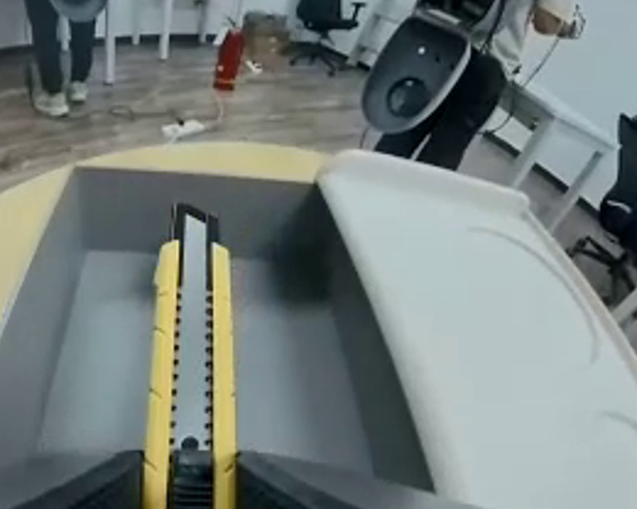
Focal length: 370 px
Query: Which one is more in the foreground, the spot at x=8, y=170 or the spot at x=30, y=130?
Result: It looks like the spot at x=8, y=170 is nearer.
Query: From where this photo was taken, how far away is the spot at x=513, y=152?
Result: Its depth is about 10.6 feet.
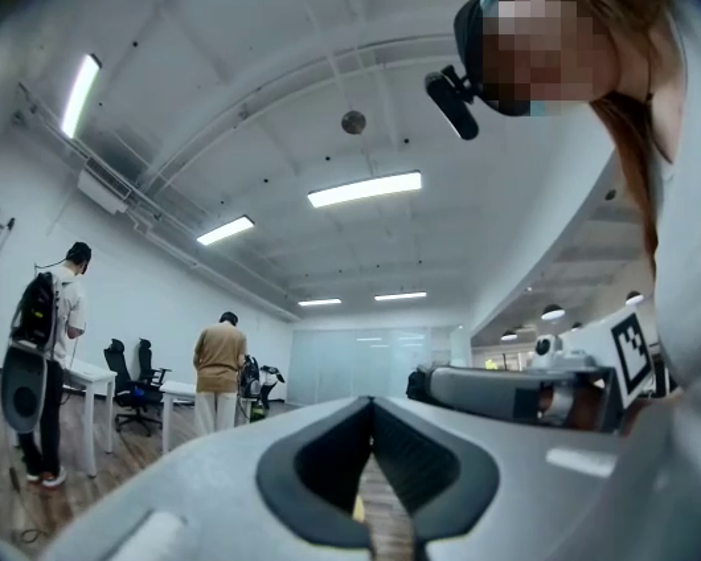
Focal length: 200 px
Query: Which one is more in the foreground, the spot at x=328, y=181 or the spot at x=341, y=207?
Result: It looks like the spot at x=328, y=181 is nearer.
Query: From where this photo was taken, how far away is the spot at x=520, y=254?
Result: Its depth is about 6.3 feet.
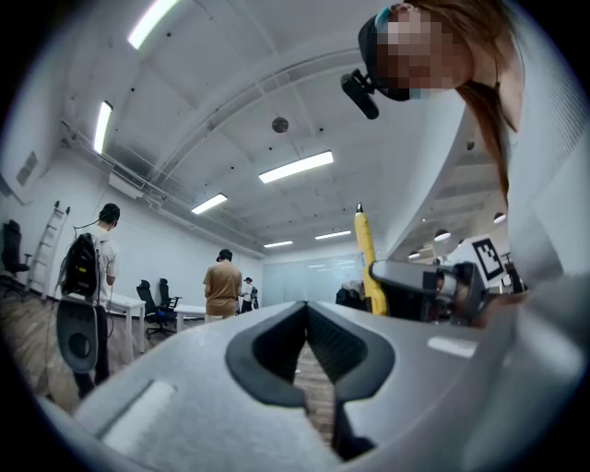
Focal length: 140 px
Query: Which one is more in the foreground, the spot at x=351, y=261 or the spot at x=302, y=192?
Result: It looks like the spot at x=302, y=192 is nearer.
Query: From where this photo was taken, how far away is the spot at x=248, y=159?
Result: Its depth is about 7.9 feet.
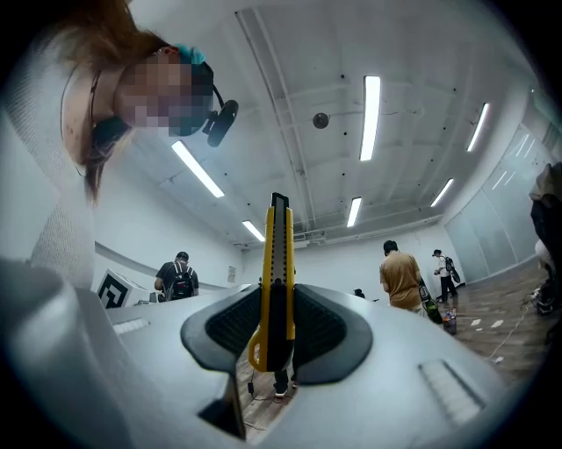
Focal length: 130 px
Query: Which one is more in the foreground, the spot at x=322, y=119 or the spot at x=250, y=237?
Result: It looks like the spot at x=322, y=119 is nearer.
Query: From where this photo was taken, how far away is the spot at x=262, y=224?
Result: Its depth is about 12.9 feet.
